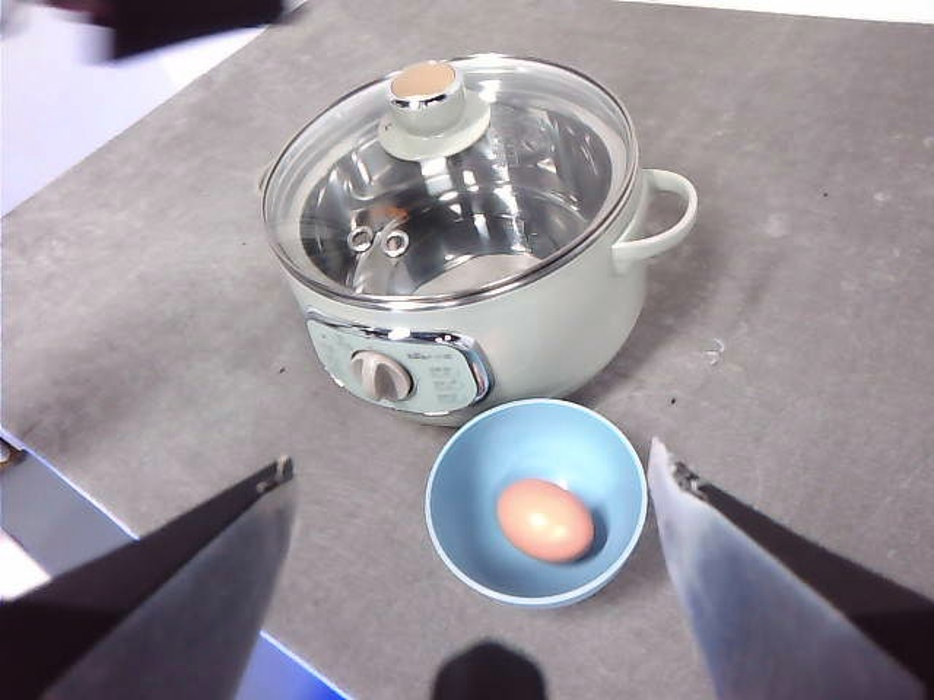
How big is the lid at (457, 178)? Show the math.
Actual size ~ 23.3 cm
Endpoints: (267, 230), (632, 132)
Size in pixels = sqrt((632 - 267)**2 + (230 - 132)**2) = 378 px
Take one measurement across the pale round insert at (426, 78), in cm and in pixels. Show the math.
Actual size ~ 3.7 cm
Endpoints: (392, 83), (454, 75)
Size in pixels = sqrt((454 - 392)**2 + (83 - 75)**2) = 63 px
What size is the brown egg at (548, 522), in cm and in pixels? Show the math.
Actual size ~ 5.6 cm
Endpoints: (500, 498), (590, 543)
Size in pixels = sqrt((590 - 500)**2 + (543 - 498)**2) = 101 px
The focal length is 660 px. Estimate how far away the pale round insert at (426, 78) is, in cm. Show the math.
Depth = focal length * actual size / size in pixels = 660 * 3.7 / 63 = 38.8 cm
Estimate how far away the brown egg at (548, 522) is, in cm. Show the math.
Depth = focal length * actual size / size in pixels = 660 * 5.6 / 101 = 36.6 cm
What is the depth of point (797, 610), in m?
0.085
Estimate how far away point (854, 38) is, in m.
0.653
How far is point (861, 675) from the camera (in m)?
0.074
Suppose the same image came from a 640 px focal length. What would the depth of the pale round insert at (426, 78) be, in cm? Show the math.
Depth = focal length * actual size / size in pixels = 640 * 3.7 / 63 = 37.6 cm
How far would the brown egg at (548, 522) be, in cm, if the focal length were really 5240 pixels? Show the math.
Depth = focal length * actual size / size in pixels = 5240 * 5.6 / 101 = 290.5 cm
